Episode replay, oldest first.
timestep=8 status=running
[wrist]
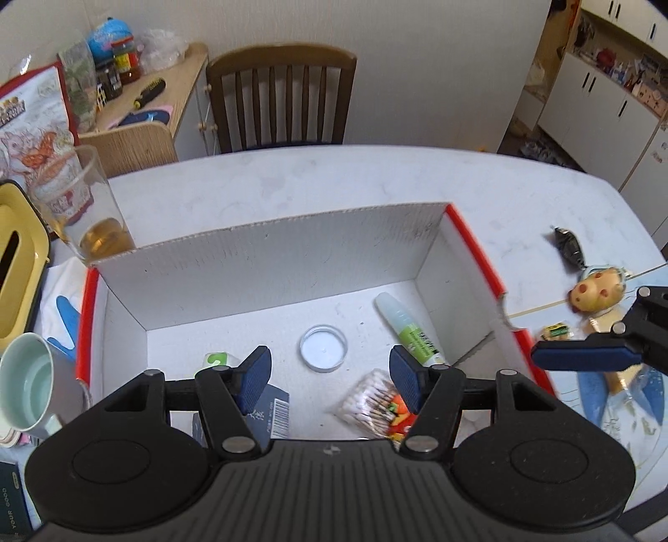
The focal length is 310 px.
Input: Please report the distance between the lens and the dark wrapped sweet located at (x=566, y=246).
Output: 34.8 cm
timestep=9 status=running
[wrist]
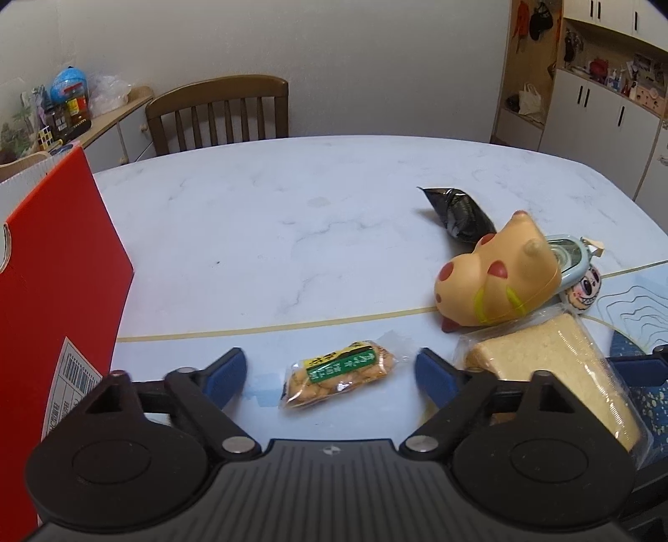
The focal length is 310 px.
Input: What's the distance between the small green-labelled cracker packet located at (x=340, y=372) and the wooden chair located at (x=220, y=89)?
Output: 94.9 cm
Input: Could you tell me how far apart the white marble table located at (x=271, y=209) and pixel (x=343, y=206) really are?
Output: 6.3 cm
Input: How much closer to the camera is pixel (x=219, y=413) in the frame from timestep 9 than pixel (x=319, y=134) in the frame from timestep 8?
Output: 93.9 cm
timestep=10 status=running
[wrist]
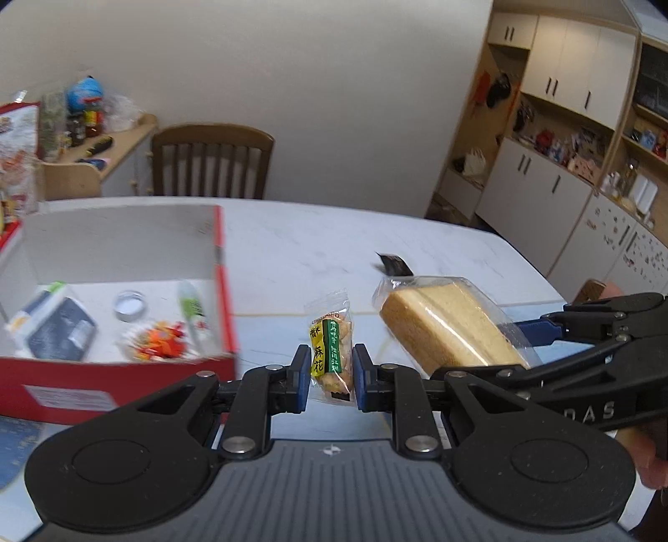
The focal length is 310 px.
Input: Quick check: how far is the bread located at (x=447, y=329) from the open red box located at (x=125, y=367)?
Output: 19.4 cm
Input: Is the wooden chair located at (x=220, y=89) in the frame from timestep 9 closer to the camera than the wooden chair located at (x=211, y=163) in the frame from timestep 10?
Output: Yes
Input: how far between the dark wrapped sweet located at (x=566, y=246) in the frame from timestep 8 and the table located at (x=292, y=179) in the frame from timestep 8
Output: 39.4 cm
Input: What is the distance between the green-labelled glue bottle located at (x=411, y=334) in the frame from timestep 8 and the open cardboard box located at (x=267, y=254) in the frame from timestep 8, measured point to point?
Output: 13.8 cm
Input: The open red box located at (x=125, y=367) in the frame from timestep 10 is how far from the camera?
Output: 15.8 cm
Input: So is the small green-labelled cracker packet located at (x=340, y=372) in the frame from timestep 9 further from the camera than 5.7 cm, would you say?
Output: Yes
